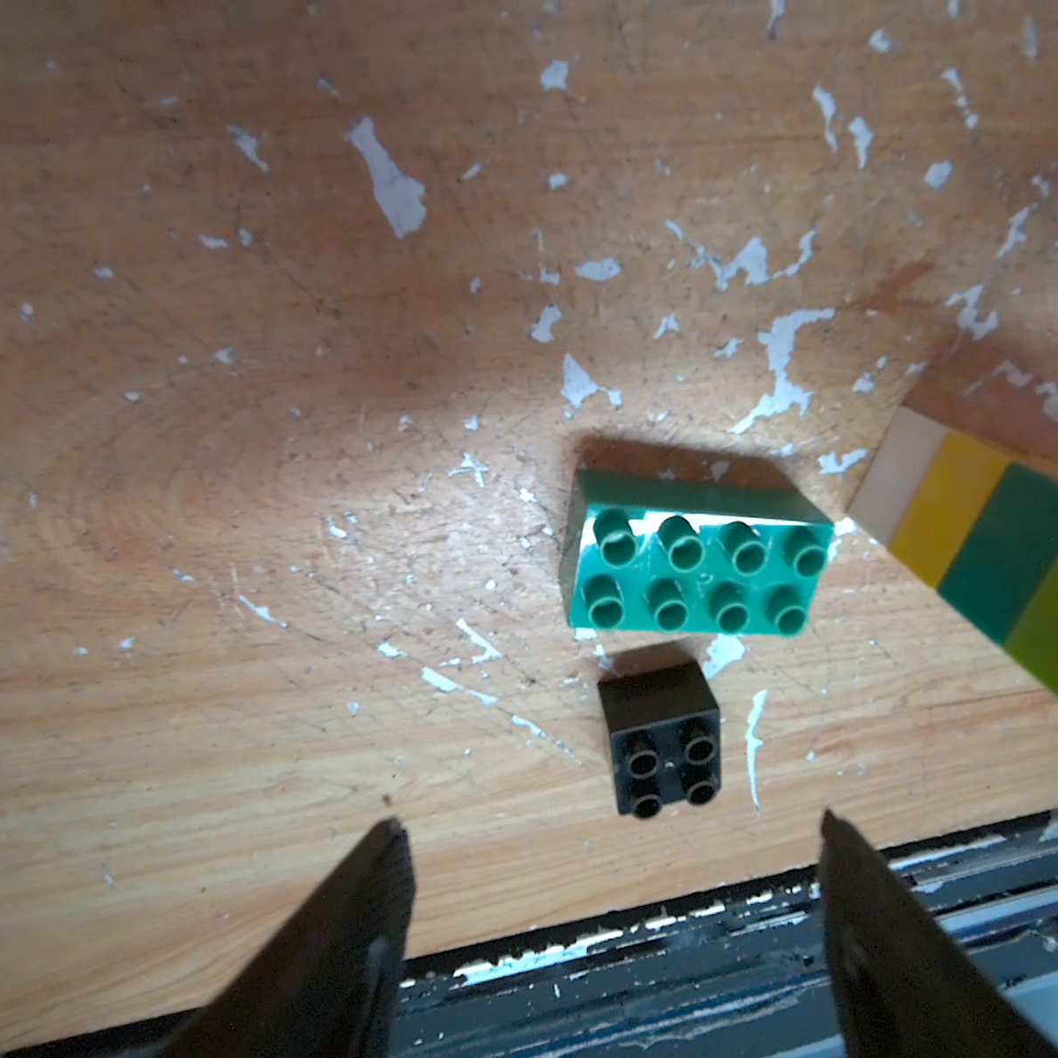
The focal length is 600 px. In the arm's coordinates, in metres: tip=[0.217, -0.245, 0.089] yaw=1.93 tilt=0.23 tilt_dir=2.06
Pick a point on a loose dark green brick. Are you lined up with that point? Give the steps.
Loose dark green brick: pixel (696, 573)
Spot straight below the gripper: (543, 590)
Offset right in the image ≈ 0.035 m
Offset up in the image ≈ 0.013 m
Image right, in the arm's axes = (cos(yaw), sin(yaw)) = (cos(1.93), sin(1.93)) = (-0.352, 0.936)
Image up, in the arm's axes = (-sin(yaw), cos(yaw)) = (-0.936, -0.352)
Move = offset right × image right + offset up × image up = 0.035 × (-0.352, 0.936) + 0.013 × (-0.936, -0.352) = (-0.024, 0.028) m
New position = tip + move = (0.217, -0.245) + (-0.024, 0.028) = (0.193, -0.217) m
Distance to move = √((-0.024)² + 0.028²) = 0.037 m
Lined up (within 0.02 m)? 0.037 ≥ 0.02, so no
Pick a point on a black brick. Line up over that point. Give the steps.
Black brick: pixel (661, 752)
Spot straight below the gripper: (543, 590)
Offset right in the image ≈ 0.029 m
Offset up in the image ≈ -0.043 m
Image right, in the arm's axes = (cos(yaw), sin(yaw)) = (cos(1.93), sin(1.93)) = (-0.352, 0.936)
Image up, in the arm's axes = (-sin(yaw), cos(yaw)) = (-0.936, -0.352)
Move = offset right × image right + offset up × image up = 0.029 × (-0.352, 0.936) + (-0.043) × (-0.936, -0.352) = (0.030, 0.042) m
New position = tip + move = (0.217, -0.245) + (0.030, 0.042) = (0.247, -0.203) m
Distance to move = √(0.030² + 0.042²) = 0.052 m
Lined up before the move (within 0.02 m)? 0.052 ≥ 0.02, so no
